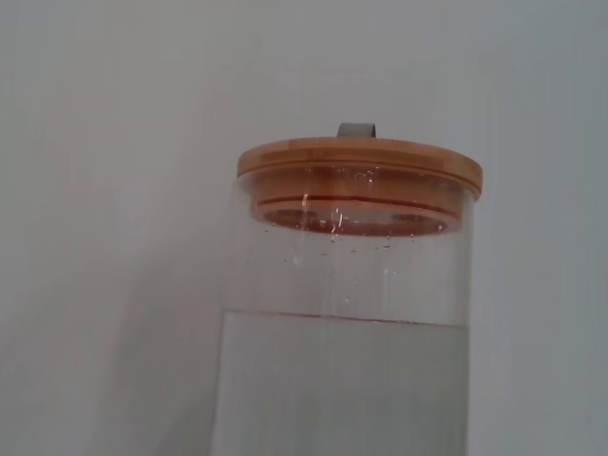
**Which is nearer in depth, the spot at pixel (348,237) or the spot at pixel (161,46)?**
spot at pixel (348,237)

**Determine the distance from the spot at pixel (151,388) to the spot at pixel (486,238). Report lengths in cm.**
28.5

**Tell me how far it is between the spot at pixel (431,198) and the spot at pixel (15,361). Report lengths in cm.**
28.6

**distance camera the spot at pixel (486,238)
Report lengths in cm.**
47.6

